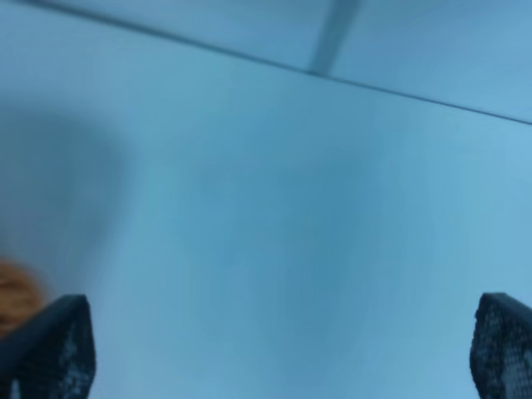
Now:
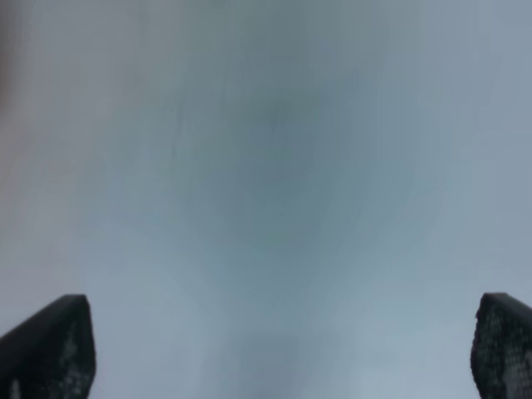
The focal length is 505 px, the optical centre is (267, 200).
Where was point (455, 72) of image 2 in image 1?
out of view
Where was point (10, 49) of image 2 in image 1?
[113, 318]
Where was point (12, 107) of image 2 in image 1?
[101, 381]
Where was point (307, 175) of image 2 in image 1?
out of view
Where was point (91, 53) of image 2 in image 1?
[196, 335]
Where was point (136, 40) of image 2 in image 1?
[246, 328]
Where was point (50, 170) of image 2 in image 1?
out of view
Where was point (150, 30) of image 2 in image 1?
[261, 320]
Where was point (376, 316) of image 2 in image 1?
out of view
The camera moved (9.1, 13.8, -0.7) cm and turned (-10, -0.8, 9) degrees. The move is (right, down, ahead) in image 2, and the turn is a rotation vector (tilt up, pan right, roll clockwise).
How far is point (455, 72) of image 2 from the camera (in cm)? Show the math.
Same point in image 1: out of view, so can't triangulate
Depth by eye ≈ 36.2 cm
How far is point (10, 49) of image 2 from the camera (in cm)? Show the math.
Same point in image 1: (113, 318)
Lens distortion: small
Corrected for the turn = (113, 318) rotated by (10, 0.8, -9) degrees = (138, 249)
Shift in y = 249 − 49 = 200 px
Pixels from centre = 249 − 200 = 49 px
Depth = (focal length × move down − pixels from centre × move ahead) / shift = (505 × 13.8 − 49 × (-0.7)) / 200 = (6969 − (-34.3)) / 200 = 7003.3 / 200 = 35.0 cm
